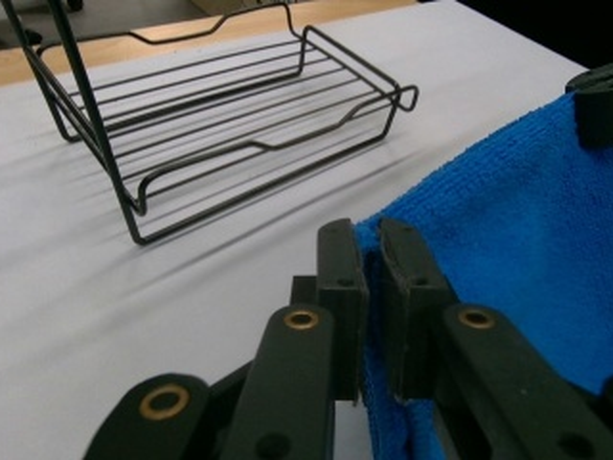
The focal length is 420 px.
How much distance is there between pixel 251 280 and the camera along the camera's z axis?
0.726 feet

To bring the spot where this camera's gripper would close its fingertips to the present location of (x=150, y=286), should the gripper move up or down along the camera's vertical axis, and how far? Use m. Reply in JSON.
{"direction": "down", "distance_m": 0.021}

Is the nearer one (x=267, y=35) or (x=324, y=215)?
(x=324, y=215)

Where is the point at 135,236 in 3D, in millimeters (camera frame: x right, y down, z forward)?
(-90, 3, 221)

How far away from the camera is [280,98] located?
34.2 centimetres

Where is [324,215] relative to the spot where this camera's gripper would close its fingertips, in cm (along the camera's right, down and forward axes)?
(-0.2, -1.6, 14.6)

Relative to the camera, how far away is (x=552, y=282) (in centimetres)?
15.5

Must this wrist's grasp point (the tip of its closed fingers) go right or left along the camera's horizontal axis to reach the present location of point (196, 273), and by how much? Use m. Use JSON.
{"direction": "left", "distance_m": 0.072}

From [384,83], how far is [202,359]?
29.7cm

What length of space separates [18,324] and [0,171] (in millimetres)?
111

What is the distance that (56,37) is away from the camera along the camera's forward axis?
5.045ft

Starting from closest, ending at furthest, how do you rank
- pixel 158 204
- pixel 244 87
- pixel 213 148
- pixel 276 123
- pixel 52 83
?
1. pixel 52 83
2. pixel 158 204
3. pixel 213 148
4. pixel 276 123
5. pixel 244 87

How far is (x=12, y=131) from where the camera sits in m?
0.28

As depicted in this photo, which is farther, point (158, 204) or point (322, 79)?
point (322, 79)

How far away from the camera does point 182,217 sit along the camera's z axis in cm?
24.5

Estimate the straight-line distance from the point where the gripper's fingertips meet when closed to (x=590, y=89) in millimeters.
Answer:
113

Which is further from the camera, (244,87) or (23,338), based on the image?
(244,87)

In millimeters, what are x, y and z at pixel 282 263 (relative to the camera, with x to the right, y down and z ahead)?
(-13, 18, 231)

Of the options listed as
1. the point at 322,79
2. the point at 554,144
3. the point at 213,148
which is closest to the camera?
the point at 554,144

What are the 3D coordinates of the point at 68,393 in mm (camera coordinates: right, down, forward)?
(-98, 68, 174)

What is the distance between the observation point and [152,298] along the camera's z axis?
0.21 meters

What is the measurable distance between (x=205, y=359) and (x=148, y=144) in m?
0.16

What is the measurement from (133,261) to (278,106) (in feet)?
0.58

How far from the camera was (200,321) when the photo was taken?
0.20m

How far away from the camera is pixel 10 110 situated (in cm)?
29.2

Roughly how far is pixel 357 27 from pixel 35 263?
1.290 feet

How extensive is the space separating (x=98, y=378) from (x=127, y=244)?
0.243 ft
